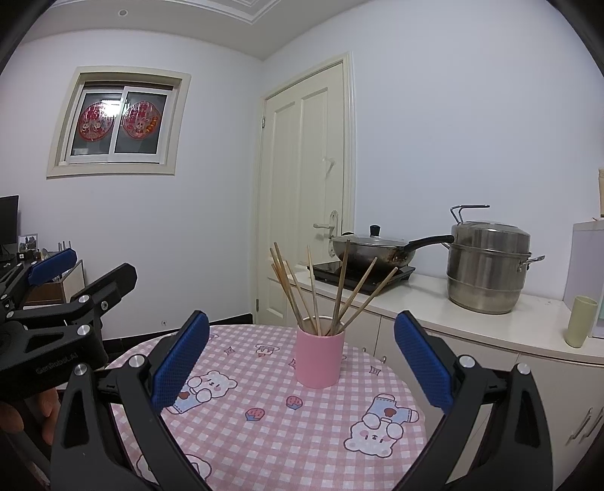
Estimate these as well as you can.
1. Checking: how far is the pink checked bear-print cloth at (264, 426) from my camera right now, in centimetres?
About 25 cm.
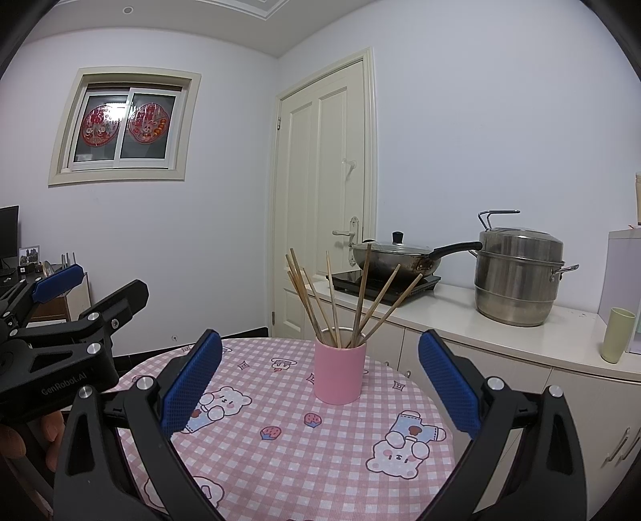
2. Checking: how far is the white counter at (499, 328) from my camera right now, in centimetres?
About 46 cm.
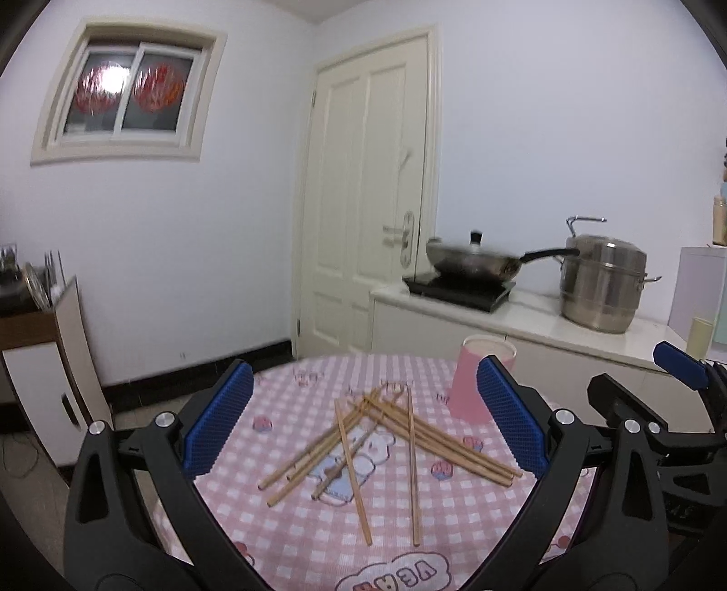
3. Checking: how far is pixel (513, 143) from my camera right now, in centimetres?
About 90 cm.
